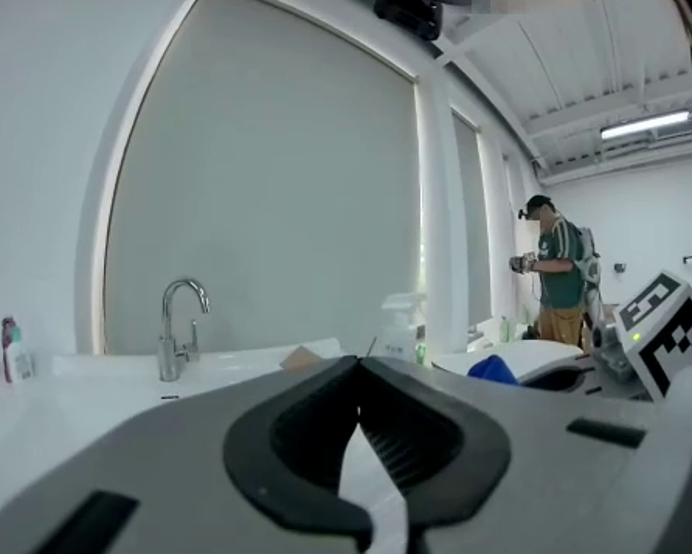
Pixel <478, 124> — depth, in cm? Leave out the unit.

184.8

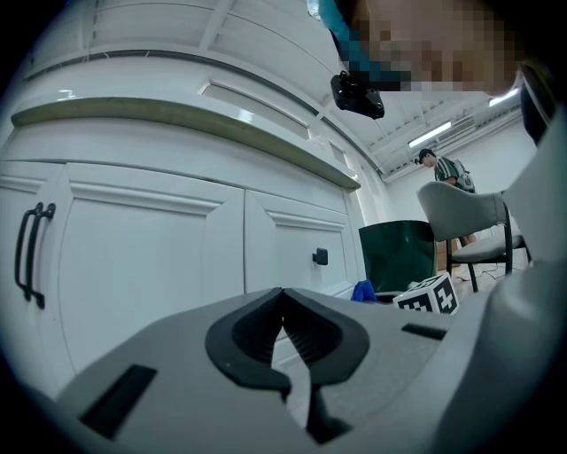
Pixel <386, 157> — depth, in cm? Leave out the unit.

289.9

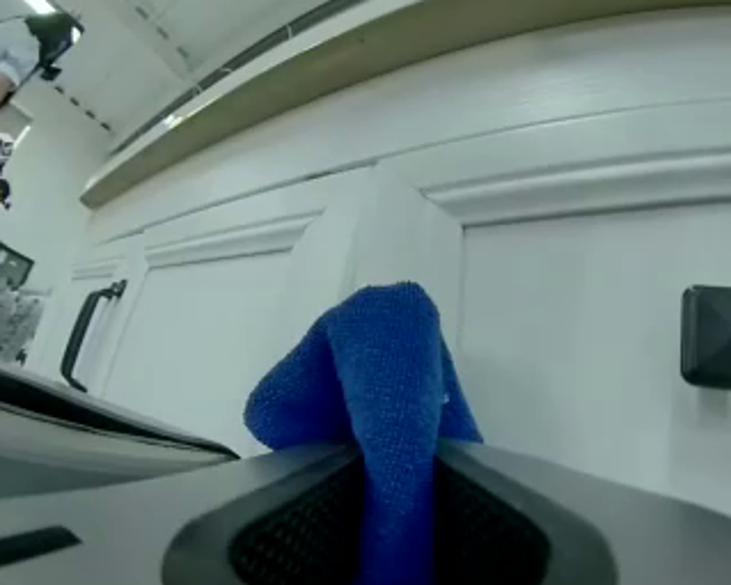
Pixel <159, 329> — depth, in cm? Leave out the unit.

25.7

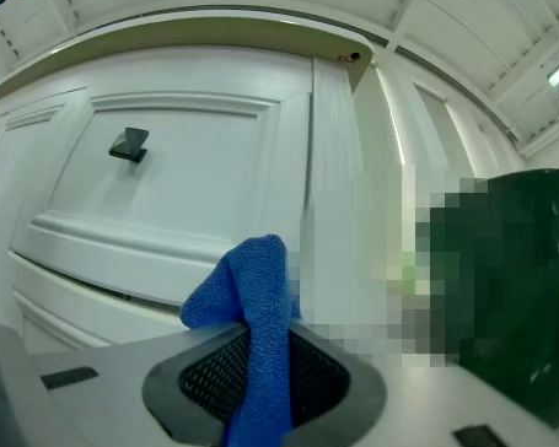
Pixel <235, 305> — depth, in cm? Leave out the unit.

9.8

